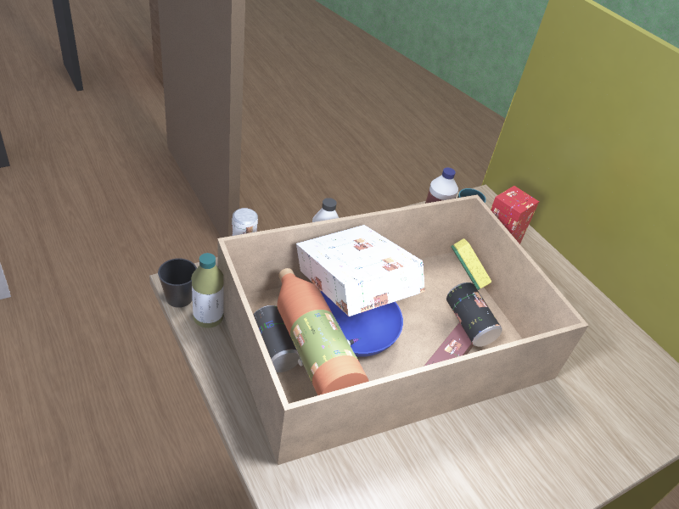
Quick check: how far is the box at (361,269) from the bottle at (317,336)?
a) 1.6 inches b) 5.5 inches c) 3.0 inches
b
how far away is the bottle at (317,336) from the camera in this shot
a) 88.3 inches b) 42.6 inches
b
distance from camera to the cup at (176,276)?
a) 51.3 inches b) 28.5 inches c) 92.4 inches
a
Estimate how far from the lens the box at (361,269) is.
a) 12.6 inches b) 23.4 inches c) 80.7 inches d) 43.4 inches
d
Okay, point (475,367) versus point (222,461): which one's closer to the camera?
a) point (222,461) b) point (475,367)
b
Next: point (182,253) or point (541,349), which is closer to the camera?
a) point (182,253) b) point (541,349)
b
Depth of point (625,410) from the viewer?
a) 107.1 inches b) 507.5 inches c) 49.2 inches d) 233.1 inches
c
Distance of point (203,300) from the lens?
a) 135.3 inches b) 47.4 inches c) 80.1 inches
b
